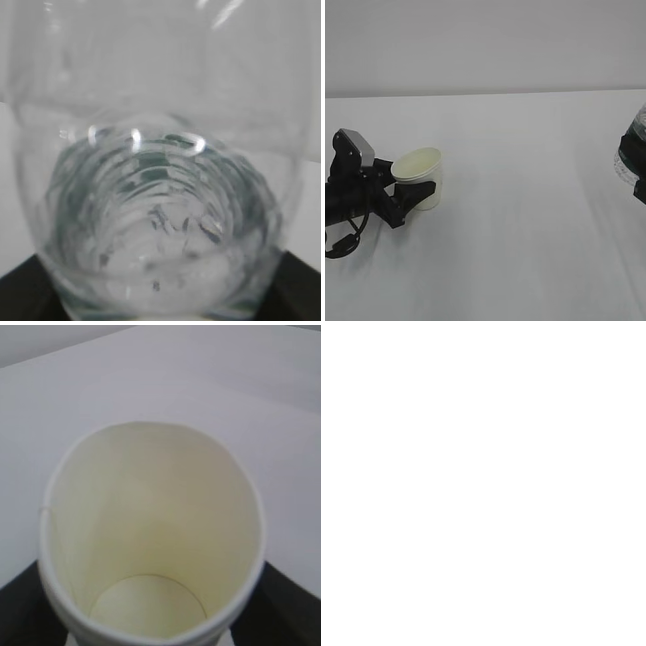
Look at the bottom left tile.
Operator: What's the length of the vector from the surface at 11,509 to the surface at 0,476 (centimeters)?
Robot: Around 3.3 cm
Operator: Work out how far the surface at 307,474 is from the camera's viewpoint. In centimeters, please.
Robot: Around 23.1 cm
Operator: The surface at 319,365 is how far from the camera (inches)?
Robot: Around 17.2 in
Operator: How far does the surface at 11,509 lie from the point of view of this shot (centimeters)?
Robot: Around 18.8 cm
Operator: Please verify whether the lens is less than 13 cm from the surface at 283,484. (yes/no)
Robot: No
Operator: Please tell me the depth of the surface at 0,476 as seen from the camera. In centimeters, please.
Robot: Around 20.9 cm
